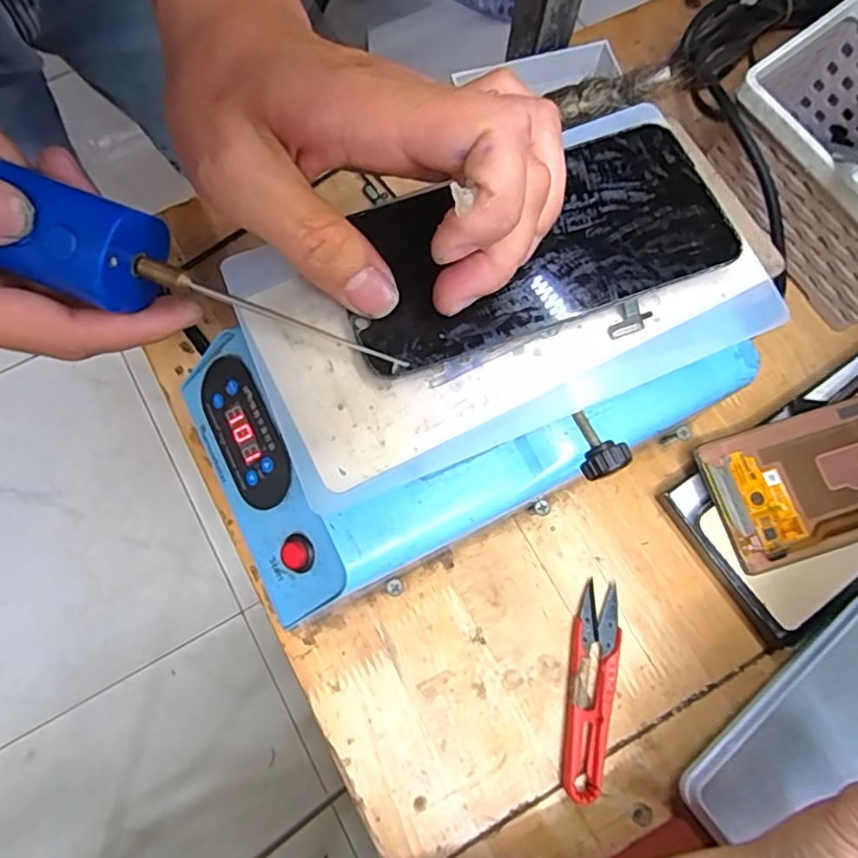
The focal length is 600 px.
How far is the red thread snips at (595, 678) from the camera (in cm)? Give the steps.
Endpoints: (608, 583), (587, 805)
Real span: about 11.2 cm
Span in the image = sqrt((608 - 587)^2 + (805 - 583)^2) = 223 px
Distance from the camera = focal length * real span / span in the image = 600 * 11.2 / 223 = 30.1 cm
